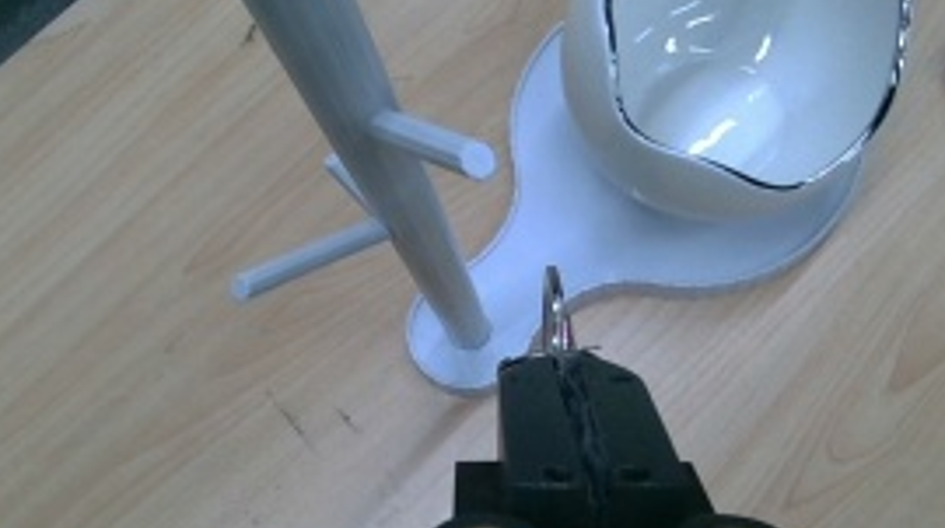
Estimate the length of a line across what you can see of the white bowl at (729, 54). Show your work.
Physical size ≈ 12.9 cm
Edges: (565, 89), (894, 89)
Size in pixels = 894 − 565 = 329 px
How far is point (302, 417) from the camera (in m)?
0.36
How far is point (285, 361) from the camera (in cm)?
36.9
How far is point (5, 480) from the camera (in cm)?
36.9
